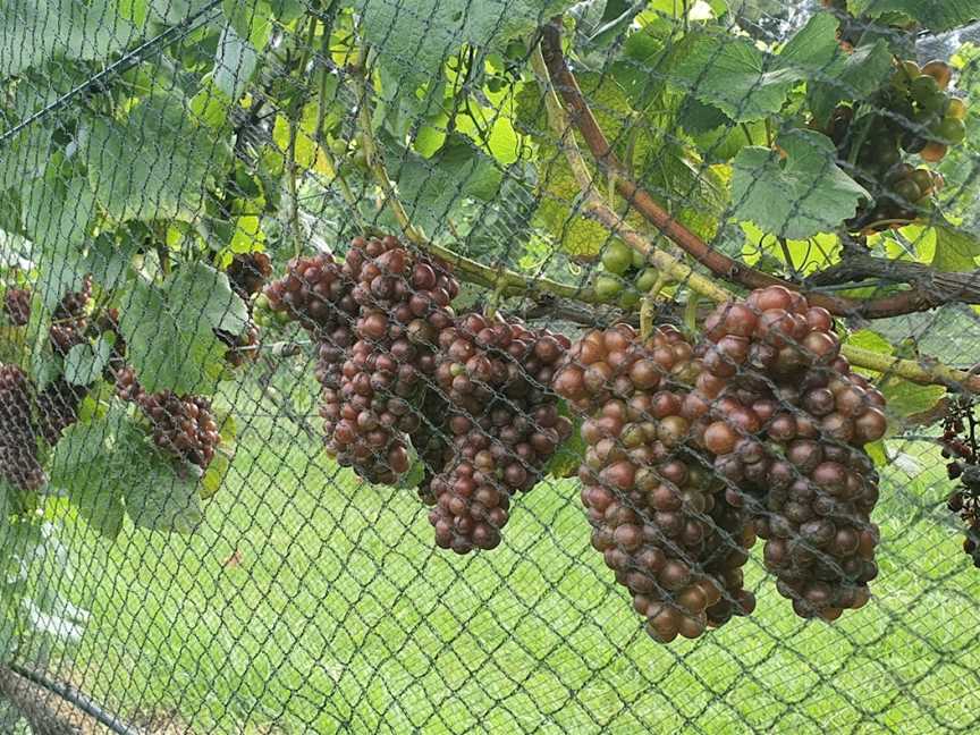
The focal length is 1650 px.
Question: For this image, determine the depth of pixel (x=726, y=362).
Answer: 88.3 centimeters

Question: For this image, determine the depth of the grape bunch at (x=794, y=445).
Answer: 87.2 centimeters

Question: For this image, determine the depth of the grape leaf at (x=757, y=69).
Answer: 97.2 centimeters

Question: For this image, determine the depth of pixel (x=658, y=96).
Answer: 109.5 centimeters

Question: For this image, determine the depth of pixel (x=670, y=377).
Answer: 92.0 centimeters

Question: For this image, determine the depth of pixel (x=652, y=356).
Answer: 92.8 centimeters

